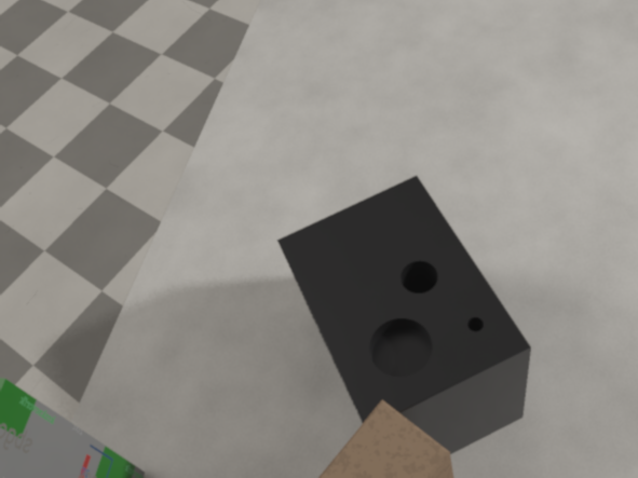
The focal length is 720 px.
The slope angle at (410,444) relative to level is 0 deg.
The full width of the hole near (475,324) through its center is 0.6 centimeters.
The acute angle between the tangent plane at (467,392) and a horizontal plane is 90 deg.
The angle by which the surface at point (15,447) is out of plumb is 0 deg.
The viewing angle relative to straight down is 34 deg.
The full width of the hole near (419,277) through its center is 1.4 centimeters.
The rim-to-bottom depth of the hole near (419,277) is 1.6 centimeters.
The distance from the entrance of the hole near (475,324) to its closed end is 0.7 centimeters.
